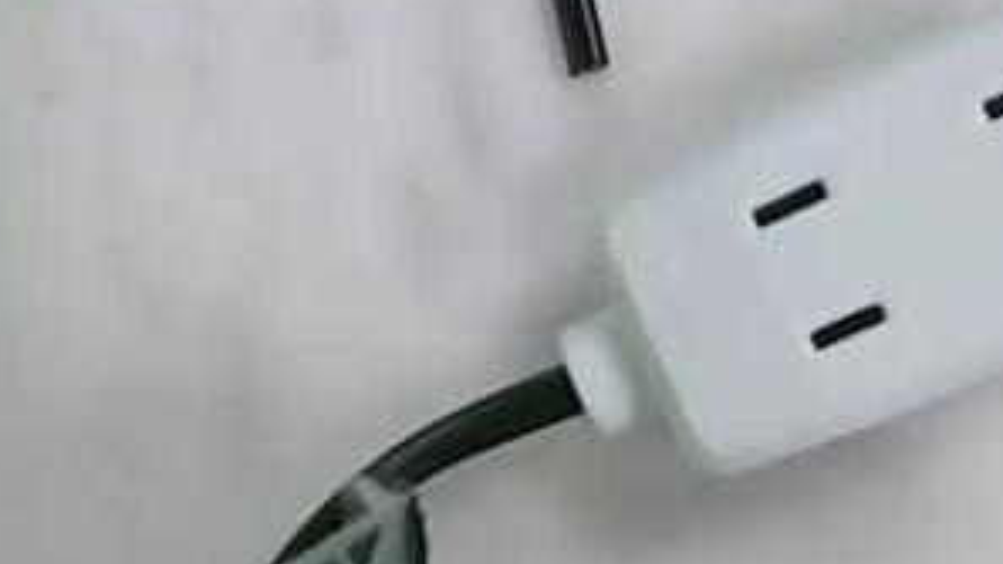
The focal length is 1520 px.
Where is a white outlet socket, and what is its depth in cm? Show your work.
Position in the image: (906, 234)
Edges: (797, 91), (933, 404)
Size in the image = √((933 - 797)² + (404 - 91)²) = 341 px
True size ≈ 2.9 cm
Depth = focal length · true size / size in the image = 1520 · 2.9 / 341 = 12.9 cm
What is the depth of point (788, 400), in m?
0.13
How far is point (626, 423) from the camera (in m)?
0.14
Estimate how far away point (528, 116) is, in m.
0.15
